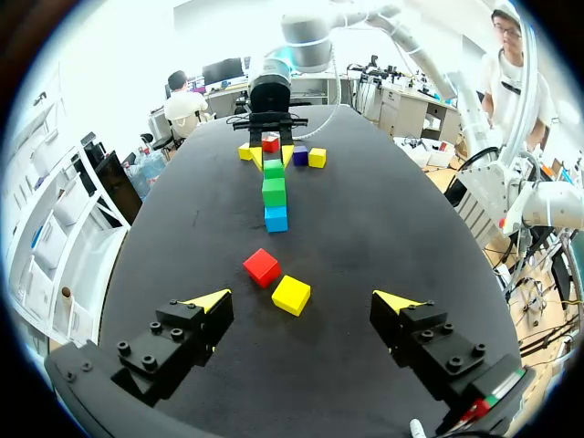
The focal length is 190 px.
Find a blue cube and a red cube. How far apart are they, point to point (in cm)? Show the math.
Blue cube: at (275, 214), depth: about 26.5 cm
Red cube: at (262, 266), depth: about 21.5 cm
Difference across the image: about 6.2 cm
Depth difference = 26.5 - 21.5 = 5.0 cm
Distance = sqrt(difference across the image^2 + depth difference^2) = sqrt(6.2^2 + 5.0^2) = 8.0 cm
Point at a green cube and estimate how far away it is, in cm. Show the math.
Pixel: (275, 187)
Opposite edges: (272, 178), (275, 206)
Span in the image = sqrt((275 - 272)^2 + (206 - 178)^2) = 28 px
Actual span: about 4.1 cm
Distance from the camera = focal length * actual span / span in the image = 190 * 4.1 / 28 = 27.8 cm
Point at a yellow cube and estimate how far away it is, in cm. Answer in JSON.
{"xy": [290, 296], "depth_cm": 19.1}
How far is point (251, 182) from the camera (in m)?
0.368
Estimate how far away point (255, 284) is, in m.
0.229
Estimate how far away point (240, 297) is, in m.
0.216
